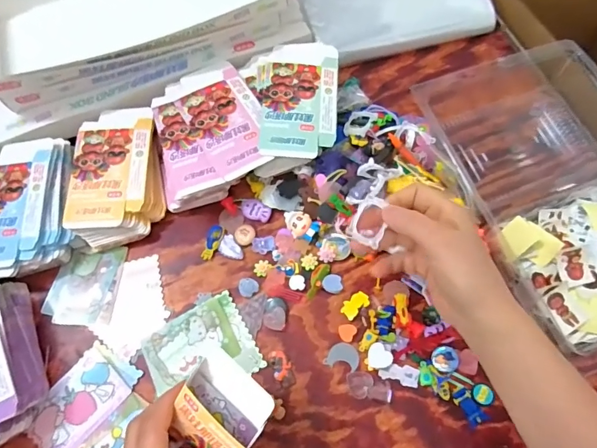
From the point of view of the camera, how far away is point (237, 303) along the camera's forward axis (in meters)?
0.441

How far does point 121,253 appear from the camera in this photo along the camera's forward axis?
471 millimetres

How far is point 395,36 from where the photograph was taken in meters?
0.555

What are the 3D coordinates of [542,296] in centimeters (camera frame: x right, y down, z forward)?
(22.5, 6.7, 38.9)

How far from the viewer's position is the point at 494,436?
0.382m

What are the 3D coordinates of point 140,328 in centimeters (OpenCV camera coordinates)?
(-16.1, 10.6, 43.4)

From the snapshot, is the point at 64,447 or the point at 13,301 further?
the point at 13,301

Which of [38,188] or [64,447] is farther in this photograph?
[38,188]

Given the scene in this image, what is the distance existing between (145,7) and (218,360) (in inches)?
18.52

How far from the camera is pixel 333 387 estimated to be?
1.340 ft

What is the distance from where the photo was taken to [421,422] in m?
0.394

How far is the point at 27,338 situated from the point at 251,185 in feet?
0.916

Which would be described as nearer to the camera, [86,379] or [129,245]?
[86,379]

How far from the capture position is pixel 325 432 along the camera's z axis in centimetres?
39.3

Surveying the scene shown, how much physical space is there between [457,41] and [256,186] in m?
0.339

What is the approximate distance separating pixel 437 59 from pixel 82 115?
0.453m

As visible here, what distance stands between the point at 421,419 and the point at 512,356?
0.448 ft

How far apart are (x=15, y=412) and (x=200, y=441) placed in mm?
179

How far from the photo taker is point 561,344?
36.4cm

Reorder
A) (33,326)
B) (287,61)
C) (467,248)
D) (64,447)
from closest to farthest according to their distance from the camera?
(467,248)
(64,447)
(33,326)
(287,61)

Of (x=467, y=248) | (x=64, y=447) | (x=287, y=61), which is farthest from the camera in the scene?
(x=287, y=61)

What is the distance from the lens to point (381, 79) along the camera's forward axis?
552mm

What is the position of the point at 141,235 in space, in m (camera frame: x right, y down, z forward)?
(-0.172, 0.013, 0.466)
